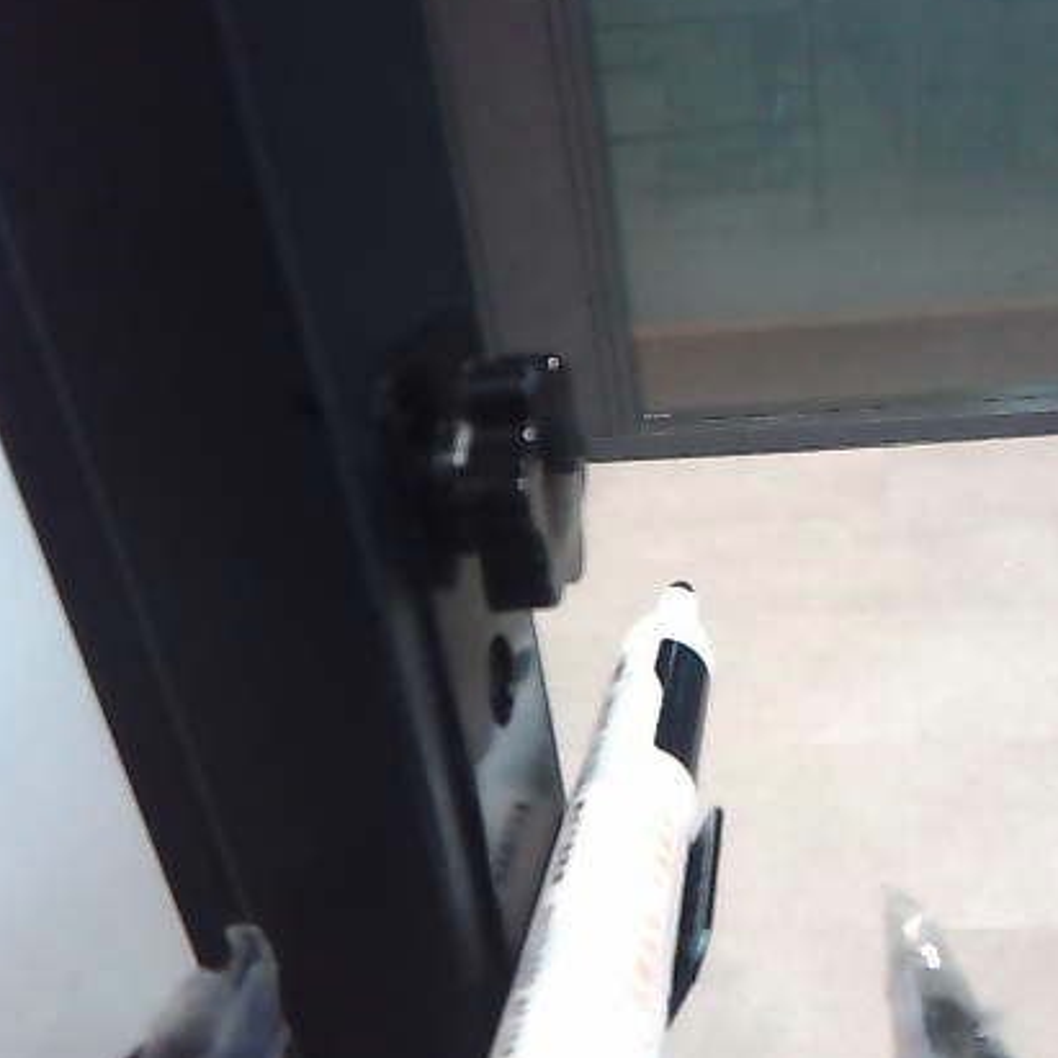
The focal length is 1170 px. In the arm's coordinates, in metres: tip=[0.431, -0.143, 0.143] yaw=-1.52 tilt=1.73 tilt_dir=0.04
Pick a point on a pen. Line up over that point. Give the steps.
Pen: pixel (613, 891)
Where the gripper would land: (592, 1049)
Offset right in the image ≈ 0.000 m
Offset up in the image ≈ 0.020 m
Image right, in the arm's axes = (cos(yaw), sin(yaw)) = (cos(-1.52), sin(-1.52)) = (0.051, -0.999)
Image up, in the arm's axes = (-sin(yaw), cos(yaw)) = (0.999, 0.051)
Move = offset right * image right + offset up * image up = 0.000 * (0.051, -0.999) + 0.020 * (0.999, 0.051) = (0.020, 0.001) m
New position = tip + move = (0.431, -0.143) + (0.020, 0.001) = (0.451, -0.142) m
Length of the move = sqrt(0.020^2 + 0.001^2) = 0.02002 m
Lined up before moving (within 0.02 m)? 0.02002 >= 0.02, so no
